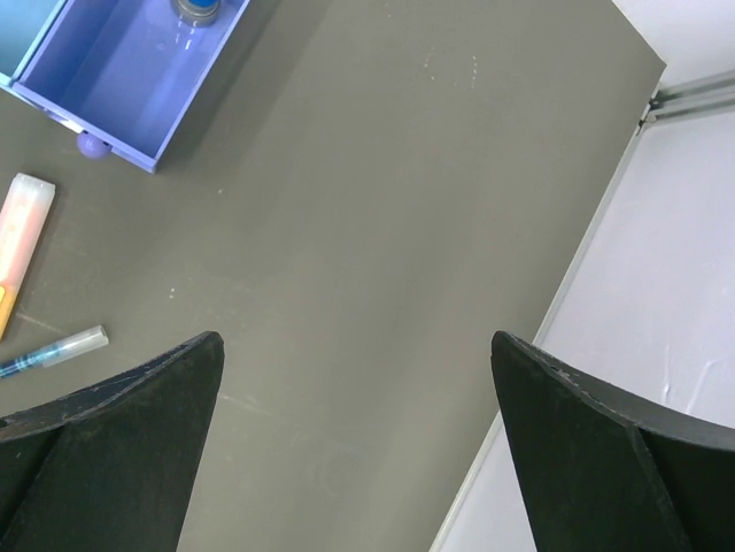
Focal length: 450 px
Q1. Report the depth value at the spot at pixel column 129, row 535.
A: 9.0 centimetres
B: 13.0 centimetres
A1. A

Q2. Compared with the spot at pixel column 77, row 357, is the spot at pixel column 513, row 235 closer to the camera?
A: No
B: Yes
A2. A

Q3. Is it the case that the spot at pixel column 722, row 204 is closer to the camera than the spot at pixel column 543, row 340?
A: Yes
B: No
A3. A

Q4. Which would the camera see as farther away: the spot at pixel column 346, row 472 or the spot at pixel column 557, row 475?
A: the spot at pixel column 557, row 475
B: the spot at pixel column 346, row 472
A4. B

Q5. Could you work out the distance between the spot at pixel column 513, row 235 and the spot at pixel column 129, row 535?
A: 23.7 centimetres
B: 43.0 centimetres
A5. B

